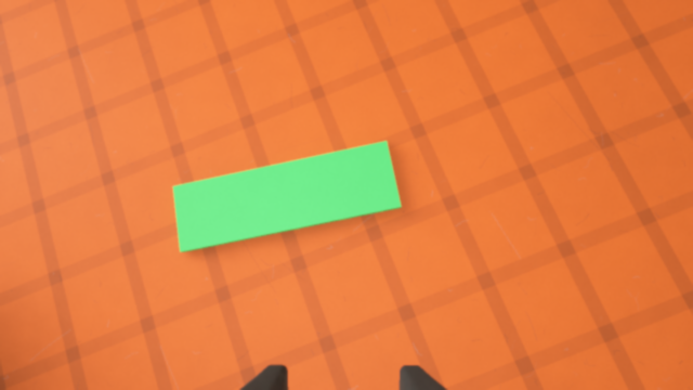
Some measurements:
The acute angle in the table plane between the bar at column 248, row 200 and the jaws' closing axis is 11 degrees.
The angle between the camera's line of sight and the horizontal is 77 degrees.
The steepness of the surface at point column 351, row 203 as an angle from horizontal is 0 degrees.
